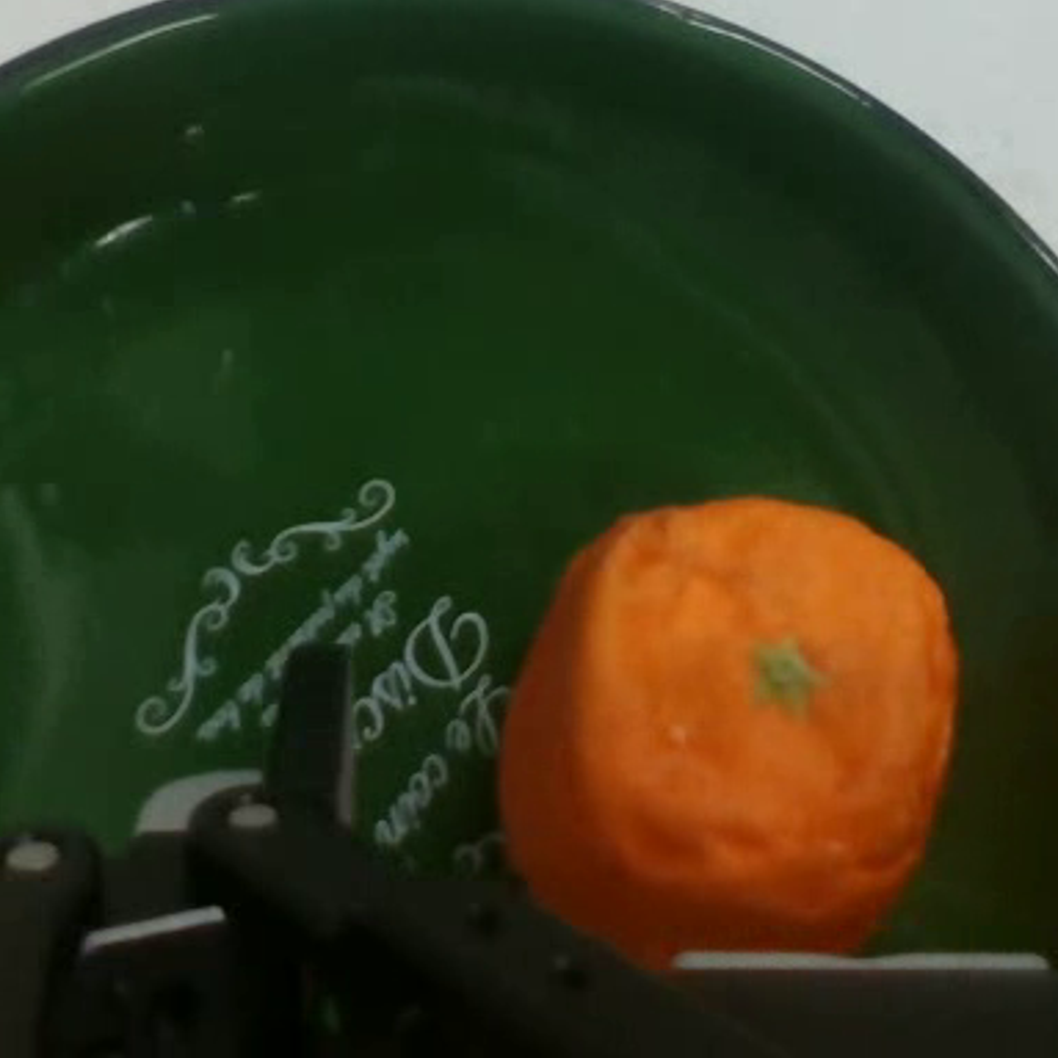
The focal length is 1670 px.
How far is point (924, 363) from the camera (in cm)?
25.6
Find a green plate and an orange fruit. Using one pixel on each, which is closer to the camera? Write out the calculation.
Green plate: pixel (277, 313), depth ≈ 27.3 cm
Orange fruit: pixel (730, 714), depth ≈ 19.6 cm
Compare the depths: 19.6 < 27.3
Answer: orange fruit
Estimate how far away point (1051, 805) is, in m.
0.23
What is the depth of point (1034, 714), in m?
0.24
